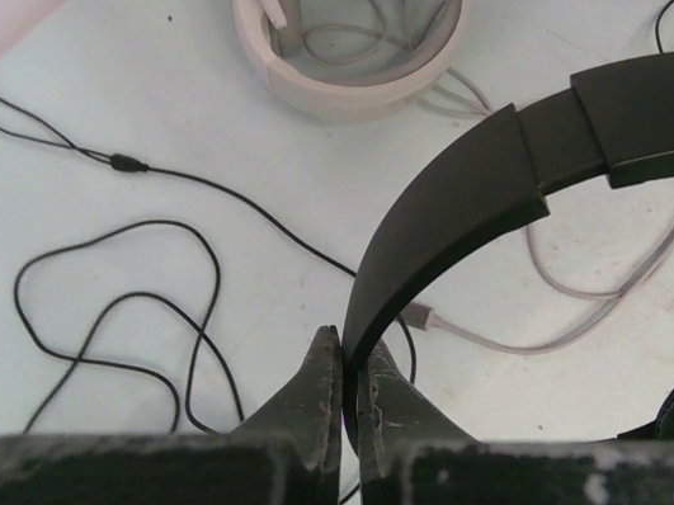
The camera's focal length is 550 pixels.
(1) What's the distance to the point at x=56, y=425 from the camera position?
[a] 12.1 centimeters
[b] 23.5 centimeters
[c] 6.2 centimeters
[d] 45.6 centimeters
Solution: [d] 45.6 centimeters
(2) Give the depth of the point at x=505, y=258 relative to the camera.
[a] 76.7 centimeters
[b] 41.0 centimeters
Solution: [b] 41.0 centimeters
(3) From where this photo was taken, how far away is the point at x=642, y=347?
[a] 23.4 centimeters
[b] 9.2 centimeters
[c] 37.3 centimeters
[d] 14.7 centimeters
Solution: [c] 37.3 centimeters
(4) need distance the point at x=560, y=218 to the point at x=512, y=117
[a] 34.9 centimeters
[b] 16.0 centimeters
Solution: [a] 34.9 centimeters
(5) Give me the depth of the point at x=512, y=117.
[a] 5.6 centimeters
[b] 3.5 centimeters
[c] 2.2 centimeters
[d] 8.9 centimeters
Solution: [d] 8.9 centimeters
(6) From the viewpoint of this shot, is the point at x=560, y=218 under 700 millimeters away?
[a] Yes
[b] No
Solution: [a] Yes
